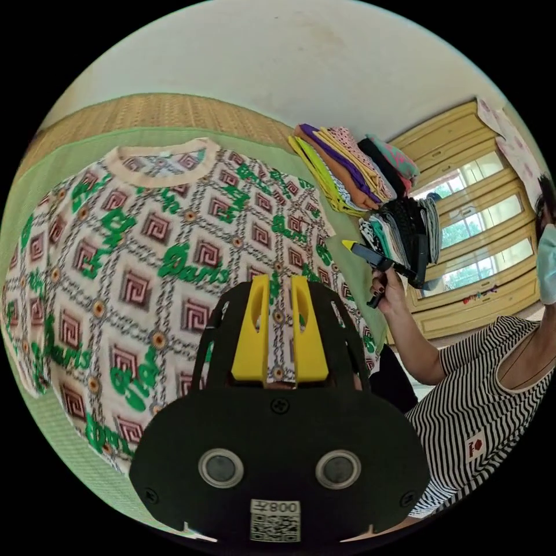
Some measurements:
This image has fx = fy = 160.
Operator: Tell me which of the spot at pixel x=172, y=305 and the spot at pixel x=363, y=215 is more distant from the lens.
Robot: the spot at pixel x=363, y=215
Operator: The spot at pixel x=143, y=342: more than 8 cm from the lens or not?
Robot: yes
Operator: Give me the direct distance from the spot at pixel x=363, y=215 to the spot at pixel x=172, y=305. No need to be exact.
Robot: 81 cm
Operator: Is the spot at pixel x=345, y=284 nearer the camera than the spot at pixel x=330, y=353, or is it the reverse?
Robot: the spot at pixel x=330, y=353
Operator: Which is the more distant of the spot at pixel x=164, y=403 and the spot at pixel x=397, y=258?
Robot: the spot at pixel x=397, y=258
